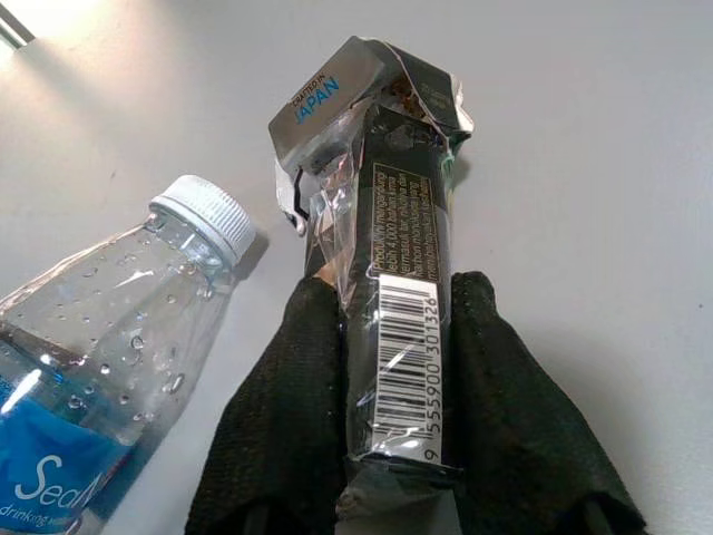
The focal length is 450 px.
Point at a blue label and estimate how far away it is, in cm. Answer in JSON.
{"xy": [56, 463], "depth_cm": 10.4}
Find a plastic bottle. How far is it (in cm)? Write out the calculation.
Location: (107, 337)
Opposite edges: (26, 284), (174, 418)
Apparent span = sqrt((174 - 26)**2 + (418 - 284)**2) = 200 px
True span ~ 5.6 cm
Depth = focal length * true span / apparent span = 450 * 5.6 / 200 = 12.6 cm
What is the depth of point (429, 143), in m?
0.11
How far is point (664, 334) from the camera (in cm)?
9.7
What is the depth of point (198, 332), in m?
0.14
